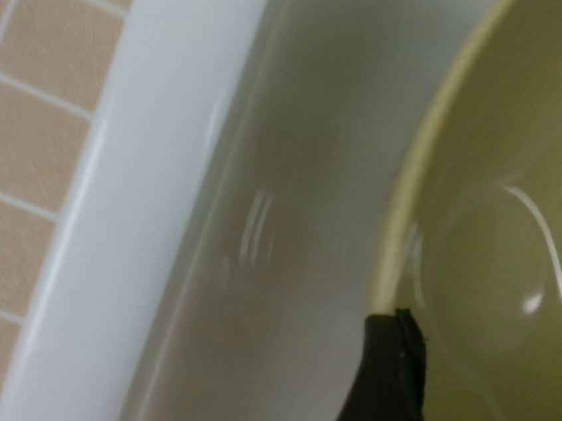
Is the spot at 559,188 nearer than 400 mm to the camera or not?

Yes.

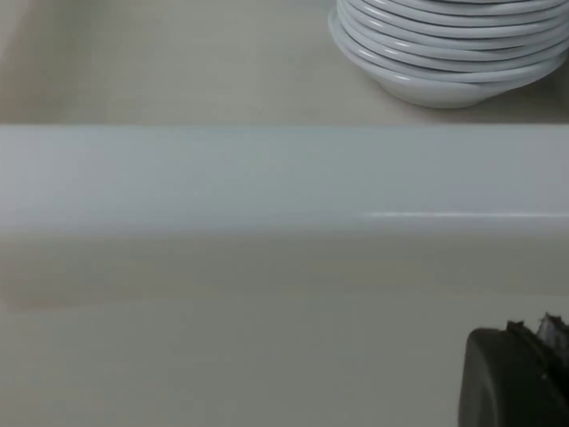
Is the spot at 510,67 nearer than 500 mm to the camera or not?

Yes.

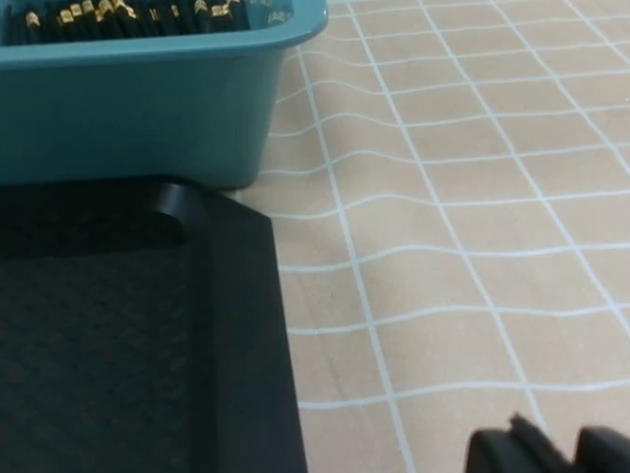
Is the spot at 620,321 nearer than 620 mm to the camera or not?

Yes.

